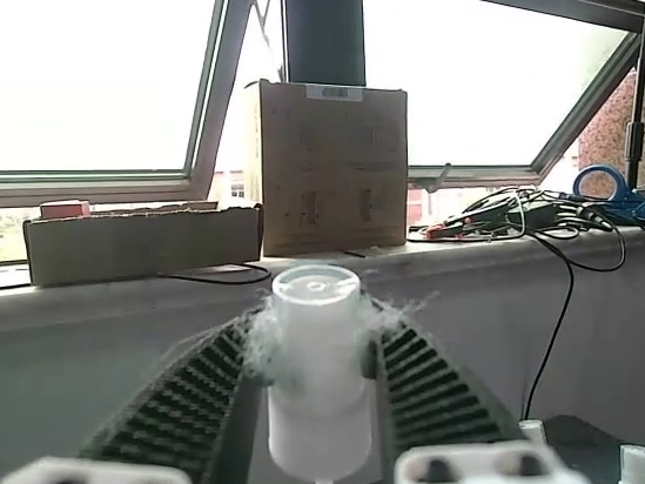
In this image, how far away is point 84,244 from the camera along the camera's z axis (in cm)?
43.3

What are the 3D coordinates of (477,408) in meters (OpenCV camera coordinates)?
(0.027, 0.029, 0.095)

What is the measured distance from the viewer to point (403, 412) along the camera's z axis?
95 mm

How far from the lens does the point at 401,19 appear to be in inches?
40.10

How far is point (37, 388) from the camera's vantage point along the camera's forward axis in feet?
1.425

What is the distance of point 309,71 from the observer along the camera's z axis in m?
0.750

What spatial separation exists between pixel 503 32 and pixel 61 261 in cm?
106.0

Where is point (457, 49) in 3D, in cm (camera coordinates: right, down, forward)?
(28.5, -40.6, 112.1)

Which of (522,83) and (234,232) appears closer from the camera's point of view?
(234,232)

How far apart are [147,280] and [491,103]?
1.015m

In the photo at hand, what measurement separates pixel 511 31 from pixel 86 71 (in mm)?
880

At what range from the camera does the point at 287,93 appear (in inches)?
23.06

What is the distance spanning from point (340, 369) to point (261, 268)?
39.6 centimetres

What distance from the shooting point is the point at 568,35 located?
1246 millimetres

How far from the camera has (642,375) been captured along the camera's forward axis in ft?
2.854

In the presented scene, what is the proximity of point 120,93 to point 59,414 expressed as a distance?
586 millimetres

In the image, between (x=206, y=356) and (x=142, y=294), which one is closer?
(x=206, y=356)

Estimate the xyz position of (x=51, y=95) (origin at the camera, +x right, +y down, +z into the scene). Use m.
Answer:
(-0.424, -0.229, 0.817)

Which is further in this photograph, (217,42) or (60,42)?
(217,42)

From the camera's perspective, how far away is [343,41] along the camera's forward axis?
771 millimetres

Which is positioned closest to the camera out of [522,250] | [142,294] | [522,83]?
[142,294]

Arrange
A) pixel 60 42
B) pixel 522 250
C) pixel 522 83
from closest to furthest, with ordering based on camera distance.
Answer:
pixel 522 250 → pixel 60 42 → pixel 522 83

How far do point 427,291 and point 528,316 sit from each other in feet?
0.608
